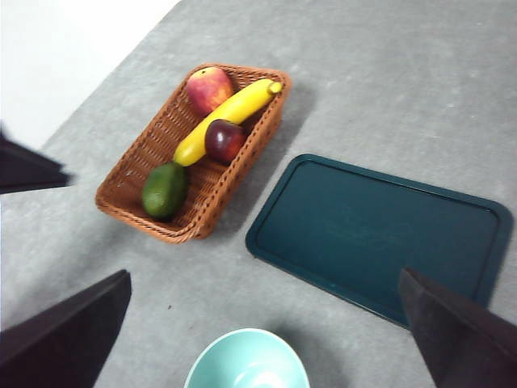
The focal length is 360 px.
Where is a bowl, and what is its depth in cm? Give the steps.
Position in the image: (246, 360)
Opposite edges: (198, 358), (298, 358)
Apparent size = 298 - 198 = 100 px
Actual size: about 9.5 cm
Distance from the camera = focal length * actual size / apparent size = 360 * 9.5 / 100 = 34.2 cm
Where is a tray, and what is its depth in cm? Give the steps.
Position in the image: (380, 235)
Opposite edges: (258, 215), (496, 276)
Apparent size = sqrt((496 - 258)^2 + (276 - 215)^2) = 246 px
Actual size: about 26.8 cm
Distance from the camera = focal length * actual size / apparent size = 360 * 26.8 / 246 = 39.2 cm
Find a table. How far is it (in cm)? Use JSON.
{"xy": [387, 96], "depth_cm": 52.4}
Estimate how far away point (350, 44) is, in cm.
61.1
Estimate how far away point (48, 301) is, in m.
0.520
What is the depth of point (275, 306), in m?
0.413
